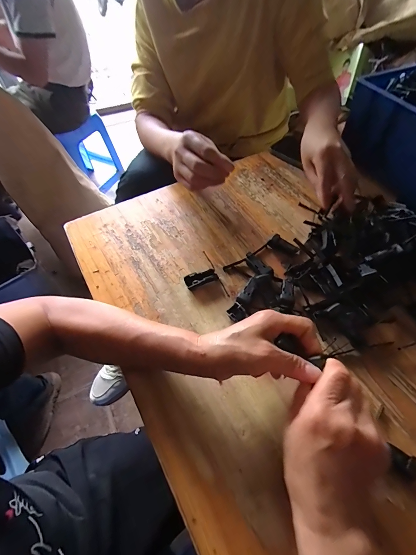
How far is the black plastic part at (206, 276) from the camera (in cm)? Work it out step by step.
Edges: (203, 250), (227, 296)
Actual span ≈ 7.3 cm
Span in pixels = √((227 − 203)² + (296 − 250)²) = 52 px
Focal length ≈ 270 px
Depth = focal length × actual span / span in pixels = 270 × 7.3 / 52 = 37.9 cm
